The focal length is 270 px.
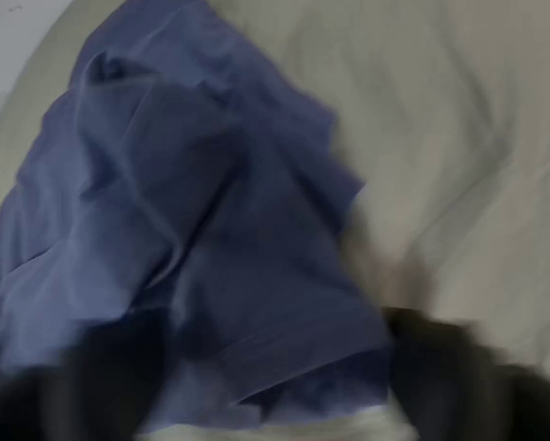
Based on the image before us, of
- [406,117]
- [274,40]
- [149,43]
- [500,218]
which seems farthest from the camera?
[149,43]

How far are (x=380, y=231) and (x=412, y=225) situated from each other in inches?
0.57

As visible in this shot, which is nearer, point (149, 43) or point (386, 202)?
point (386, 202)

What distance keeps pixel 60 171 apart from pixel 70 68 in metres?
0.220

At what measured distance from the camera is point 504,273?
0.087m

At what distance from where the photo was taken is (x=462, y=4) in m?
0.103

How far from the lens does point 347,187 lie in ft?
0.388

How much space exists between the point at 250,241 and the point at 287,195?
26mm

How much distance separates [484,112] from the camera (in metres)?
0.097

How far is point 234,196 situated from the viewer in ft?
0.417

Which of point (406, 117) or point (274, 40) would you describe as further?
point (274, 40)

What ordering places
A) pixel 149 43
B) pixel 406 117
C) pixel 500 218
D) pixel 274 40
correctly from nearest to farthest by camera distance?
pixel 500 218 < pixel 406 117 < pixel 274 40 < pixel 149 43

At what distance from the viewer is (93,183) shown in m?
0.150

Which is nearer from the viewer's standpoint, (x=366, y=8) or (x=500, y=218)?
(x=500, y=218)

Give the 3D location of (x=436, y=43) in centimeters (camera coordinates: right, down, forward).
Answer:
(8.8, -9.3, 10.9)

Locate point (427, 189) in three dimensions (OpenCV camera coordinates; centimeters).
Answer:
(6.6, -1.2, 10.5)

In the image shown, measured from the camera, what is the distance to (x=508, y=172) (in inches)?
3.56

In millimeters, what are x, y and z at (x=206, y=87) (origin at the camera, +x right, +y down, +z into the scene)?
(-43, -83, 153)

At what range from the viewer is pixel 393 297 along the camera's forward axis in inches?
4.13

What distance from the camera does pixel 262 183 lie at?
125 mm

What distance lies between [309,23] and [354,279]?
150mm

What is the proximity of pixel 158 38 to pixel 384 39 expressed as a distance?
0.563 ft

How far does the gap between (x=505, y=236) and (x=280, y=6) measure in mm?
191
